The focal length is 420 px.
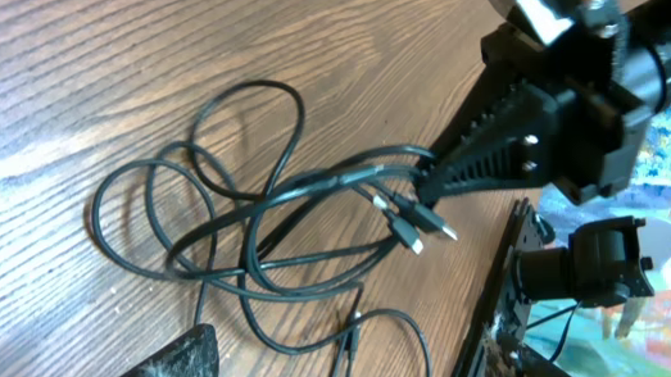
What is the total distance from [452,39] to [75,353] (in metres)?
0.589

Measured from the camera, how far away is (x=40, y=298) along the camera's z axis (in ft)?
0.684

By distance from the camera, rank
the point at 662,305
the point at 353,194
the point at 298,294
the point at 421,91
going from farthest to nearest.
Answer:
1. the point at 662,305
2. the point at 421,91
3. the point at 353,194
4. the point at 298,294

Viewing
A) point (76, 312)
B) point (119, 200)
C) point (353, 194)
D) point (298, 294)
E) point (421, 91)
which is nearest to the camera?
point (76, 312)

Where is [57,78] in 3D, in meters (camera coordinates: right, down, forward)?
(-0.154, -0.061, 0.239)

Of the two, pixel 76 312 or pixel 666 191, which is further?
pixel 666 191

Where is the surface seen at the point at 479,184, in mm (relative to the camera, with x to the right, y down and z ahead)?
(82, -3, 235)

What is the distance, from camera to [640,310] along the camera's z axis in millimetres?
1123

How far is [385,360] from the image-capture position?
1.172 ft

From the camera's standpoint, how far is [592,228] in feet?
1.441

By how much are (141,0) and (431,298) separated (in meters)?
0.359

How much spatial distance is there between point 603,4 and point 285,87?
243mm

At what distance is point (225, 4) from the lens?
1.102 feet

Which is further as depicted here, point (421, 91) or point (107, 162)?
point (421, 91)

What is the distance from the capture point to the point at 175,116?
0.282m

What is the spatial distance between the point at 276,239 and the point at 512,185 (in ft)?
0.535

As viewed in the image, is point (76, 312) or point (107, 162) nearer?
point (76, 312)

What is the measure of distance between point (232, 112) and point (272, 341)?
167 mm

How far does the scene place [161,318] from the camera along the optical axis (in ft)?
0.799

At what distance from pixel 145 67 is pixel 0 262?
0.140 metres

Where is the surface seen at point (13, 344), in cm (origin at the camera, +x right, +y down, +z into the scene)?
(-14.9, 7.2, 19.7)

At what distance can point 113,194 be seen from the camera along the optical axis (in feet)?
0.799

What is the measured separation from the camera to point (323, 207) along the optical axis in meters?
0.354
